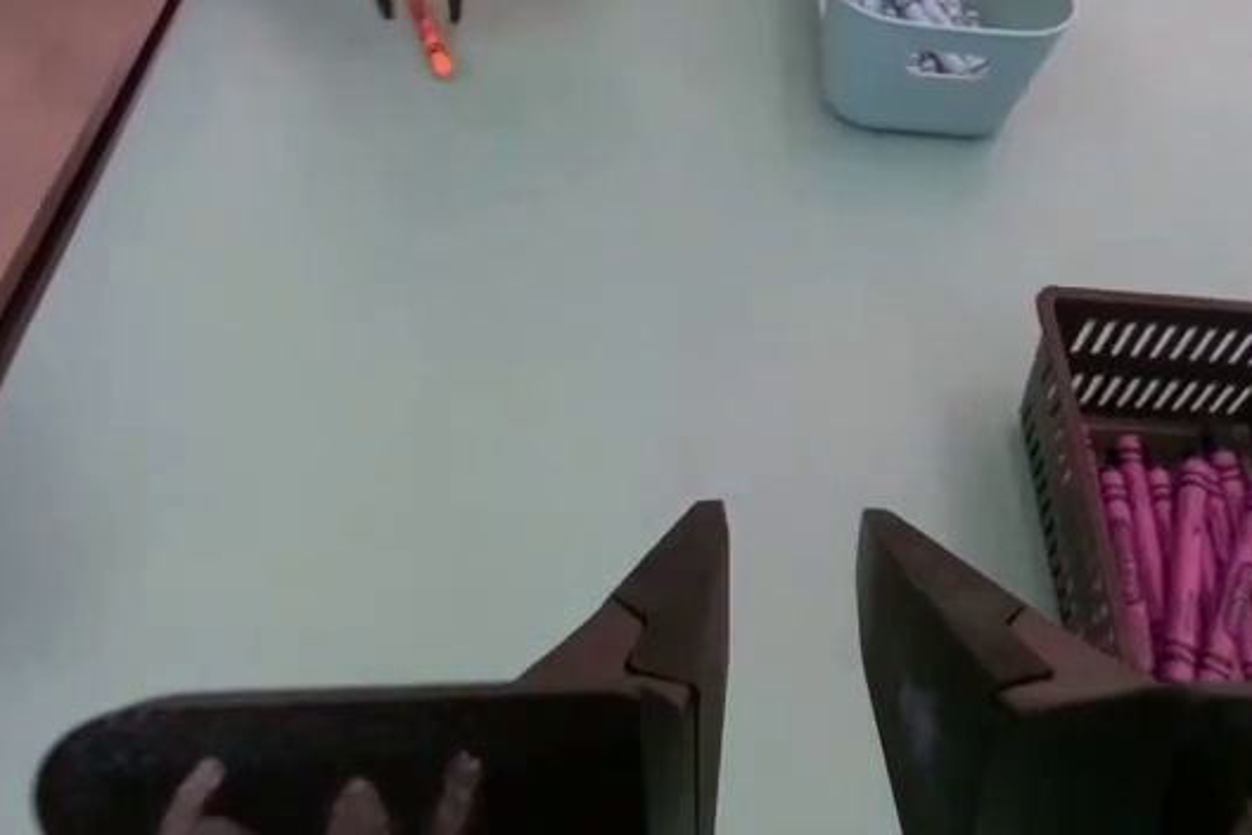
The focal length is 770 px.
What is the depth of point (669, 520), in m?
0.249
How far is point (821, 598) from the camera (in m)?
0.240
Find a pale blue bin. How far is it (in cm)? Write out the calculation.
Position in the image: (883, 98)
Opposite edges: (821, 59), (1044, 59)
Span in pixels = 1044 - 821 = 223 px
Actual span ~ 9.3 cm
Depth = focal length * actual span / span in pixels = 770 * 9.3 / 223 = 32.1 cm
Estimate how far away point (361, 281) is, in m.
0.287
